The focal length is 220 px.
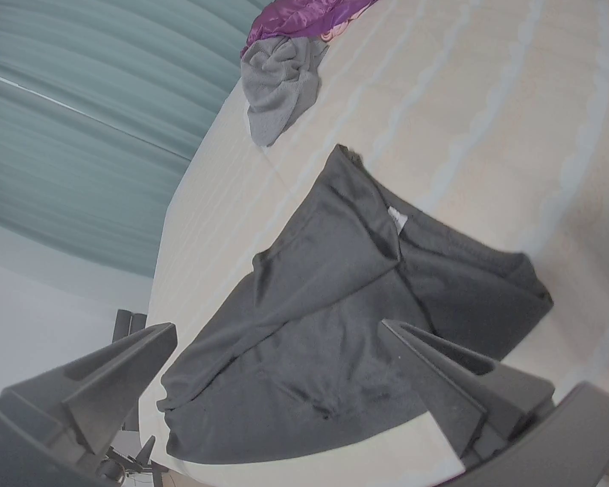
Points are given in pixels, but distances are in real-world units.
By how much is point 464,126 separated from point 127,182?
2035 millimetres

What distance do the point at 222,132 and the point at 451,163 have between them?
2.782 ft

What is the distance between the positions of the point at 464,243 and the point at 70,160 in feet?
7.15

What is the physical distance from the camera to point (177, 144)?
135.2 cm

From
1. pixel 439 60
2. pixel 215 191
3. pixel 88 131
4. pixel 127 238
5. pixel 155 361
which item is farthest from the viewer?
pixel 127 238

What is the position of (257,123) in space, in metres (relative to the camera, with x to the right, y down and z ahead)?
(-0.082, -0.219, 0.361)

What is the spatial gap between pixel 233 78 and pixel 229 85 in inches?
2.02

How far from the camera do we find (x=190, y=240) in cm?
60.8

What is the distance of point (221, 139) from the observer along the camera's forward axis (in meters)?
0.72

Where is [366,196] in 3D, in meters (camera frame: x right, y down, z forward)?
(0.054, -0.040, 0.189)

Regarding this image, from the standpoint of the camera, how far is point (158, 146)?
4.281 ft

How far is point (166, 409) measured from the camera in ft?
1.19

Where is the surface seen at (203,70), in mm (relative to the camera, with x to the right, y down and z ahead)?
(-628, -1113, 1065)

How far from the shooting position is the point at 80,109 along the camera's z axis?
2.820 ft

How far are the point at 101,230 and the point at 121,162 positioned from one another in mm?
805

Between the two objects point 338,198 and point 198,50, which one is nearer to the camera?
point 338,198

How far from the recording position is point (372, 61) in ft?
0.76

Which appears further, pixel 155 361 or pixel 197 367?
pixel 197 367

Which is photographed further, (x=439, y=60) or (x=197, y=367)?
(x=197, y=367)

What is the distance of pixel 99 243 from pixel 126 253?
0.30m

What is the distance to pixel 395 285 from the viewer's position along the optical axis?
14.8 centimetres

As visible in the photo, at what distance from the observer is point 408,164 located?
17.4 centimetres

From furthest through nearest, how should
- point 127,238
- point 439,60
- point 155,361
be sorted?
point 127,238 → point 439,60 → point 155,361
